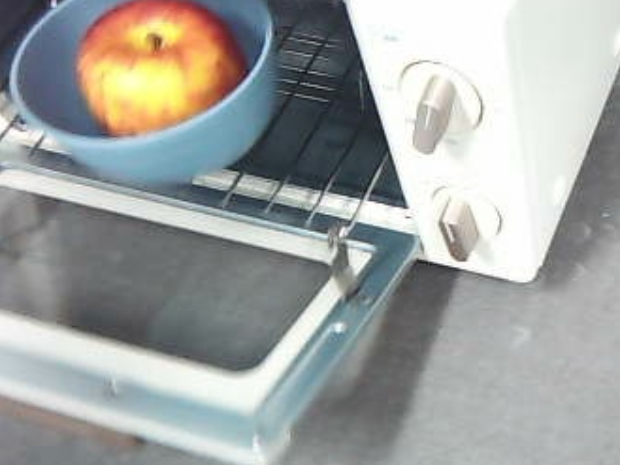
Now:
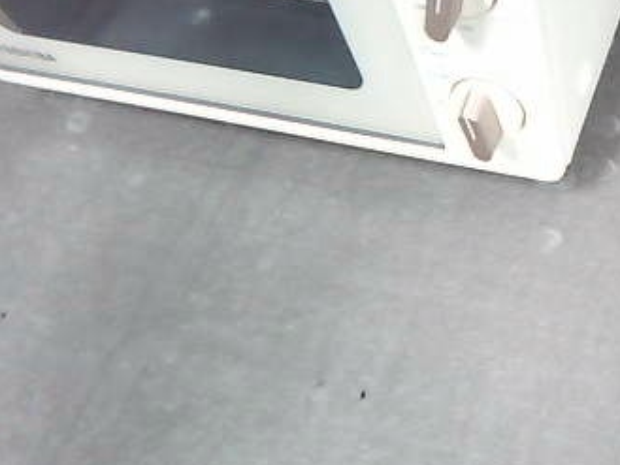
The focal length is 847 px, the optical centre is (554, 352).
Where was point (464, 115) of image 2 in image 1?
[444, 219]
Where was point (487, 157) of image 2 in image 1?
[463, 257]
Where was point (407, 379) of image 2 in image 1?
out of view
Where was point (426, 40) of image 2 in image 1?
[413, 151]
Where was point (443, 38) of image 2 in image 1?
[430, 150]
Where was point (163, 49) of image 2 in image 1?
hidden
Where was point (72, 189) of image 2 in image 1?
[51, 266]
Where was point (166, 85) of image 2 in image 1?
hidden
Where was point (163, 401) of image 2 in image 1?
out of view
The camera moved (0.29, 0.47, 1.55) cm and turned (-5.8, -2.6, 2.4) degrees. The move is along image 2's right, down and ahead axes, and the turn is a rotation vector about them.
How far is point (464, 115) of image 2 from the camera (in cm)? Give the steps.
Same point in image 1: (444, 219)
Lens distortion: small
With the camera's turn undone = (444, 219) rotated by (5.8, 2.6, -2.4) degrees = (474, 134)
Disparity in y = 134 - 115 = 19 px
Pixels from centre = 134 - 352 = -218 px
Depth = (focal length * move down - pixels from centre * move ahead) / disparity = (847 * 0.47 - (-218) * 1.55) / 19 = (398.09 - (-337.9)) / 19 = 735.99 / 19 = 38.7 cm
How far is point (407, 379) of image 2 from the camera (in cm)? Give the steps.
Same point in image 1: out of view, so can't triangulate
Depth ≈ 43.3 cm
